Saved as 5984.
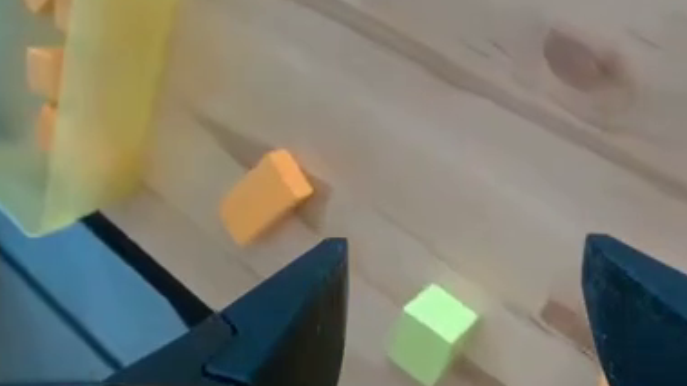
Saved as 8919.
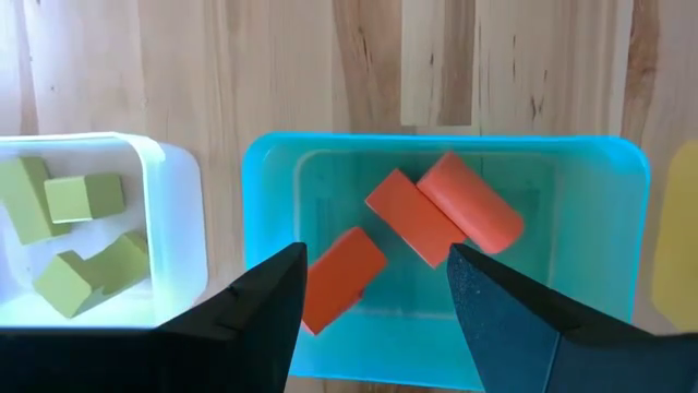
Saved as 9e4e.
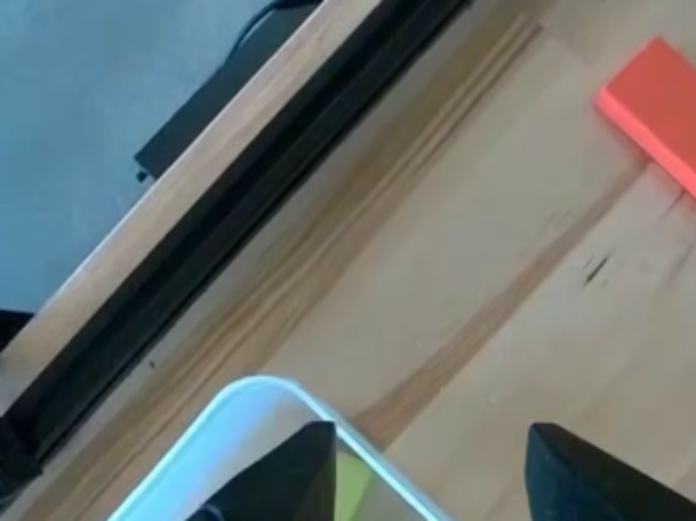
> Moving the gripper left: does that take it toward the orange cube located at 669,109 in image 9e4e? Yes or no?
No.
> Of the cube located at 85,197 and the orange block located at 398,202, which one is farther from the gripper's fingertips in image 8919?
The cube.
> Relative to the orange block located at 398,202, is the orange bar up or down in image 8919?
Down.
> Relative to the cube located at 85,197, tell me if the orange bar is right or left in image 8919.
Right.
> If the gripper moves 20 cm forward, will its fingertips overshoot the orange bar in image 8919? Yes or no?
Yes.
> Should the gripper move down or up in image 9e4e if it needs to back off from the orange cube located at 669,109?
Down.
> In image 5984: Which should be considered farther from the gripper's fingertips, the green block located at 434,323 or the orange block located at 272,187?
The orange block.
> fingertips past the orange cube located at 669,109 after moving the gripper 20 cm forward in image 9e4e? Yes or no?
Yes.
